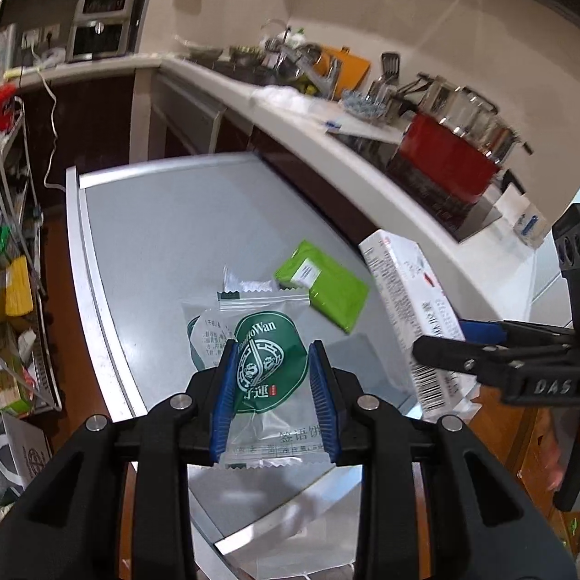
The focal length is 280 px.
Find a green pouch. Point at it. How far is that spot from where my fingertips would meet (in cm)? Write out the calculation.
Where the fingertips would meet: pixel (272, 356), depth: about 13.1 cm
Green pouch: pixel (338, 293), depth: about 33.8 cm
Forward = object depth - fingertip depth = 33.8 - 13.1 = 20.7 cm
Right of the fingertips: about 8.1 cm
Down from the fingertips: about -2.3 cm
Straight-line distance = sqrt(forward^2 + right^2 + down^2) = sqrt(20.7^2 + 8.1^2 + (-2.3)^2) = 22.3 cm
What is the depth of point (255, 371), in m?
0.11
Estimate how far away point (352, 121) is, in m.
0.61
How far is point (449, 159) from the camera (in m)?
0.37
